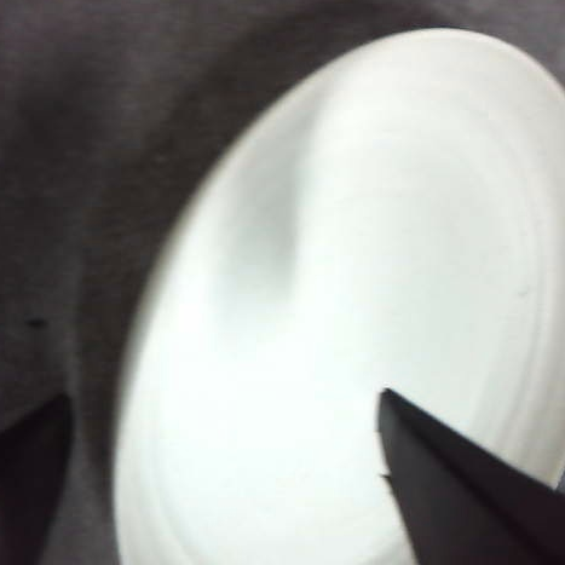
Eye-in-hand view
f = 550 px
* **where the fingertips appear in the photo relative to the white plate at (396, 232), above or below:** below
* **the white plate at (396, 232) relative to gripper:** right by 55 mm / up by 20 mm / forward by 71 mm
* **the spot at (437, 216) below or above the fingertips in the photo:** above
